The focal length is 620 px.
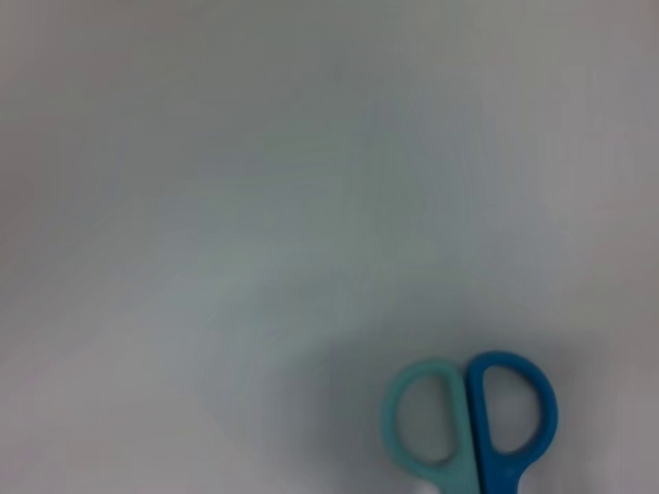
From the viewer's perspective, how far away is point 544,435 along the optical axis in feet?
0.599

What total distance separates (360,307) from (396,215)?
31mm

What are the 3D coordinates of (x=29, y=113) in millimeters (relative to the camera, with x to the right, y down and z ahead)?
(-98, -43, 201)

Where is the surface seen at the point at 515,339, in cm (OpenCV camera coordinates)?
(5.5, 2.8, 19.2)

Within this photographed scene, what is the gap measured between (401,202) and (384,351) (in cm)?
4.7

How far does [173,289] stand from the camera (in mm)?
193

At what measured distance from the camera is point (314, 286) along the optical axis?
19.4 cm

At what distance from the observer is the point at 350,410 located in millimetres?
188

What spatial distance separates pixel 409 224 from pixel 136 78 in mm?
100

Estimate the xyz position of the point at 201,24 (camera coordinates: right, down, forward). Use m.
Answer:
(-0.044, -0.073, 0.206)

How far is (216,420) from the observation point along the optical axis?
0.615 feet

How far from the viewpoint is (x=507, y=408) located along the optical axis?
0.617ft

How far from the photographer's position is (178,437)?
0.612 feet

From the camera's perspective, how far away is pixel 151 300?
19.2 cm

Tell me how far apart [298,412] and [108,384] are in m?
0.057

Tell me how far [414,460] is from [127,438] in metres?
0.085

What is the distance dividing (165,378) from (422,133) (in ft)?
0.364

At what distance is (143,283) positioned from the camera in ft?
0.634
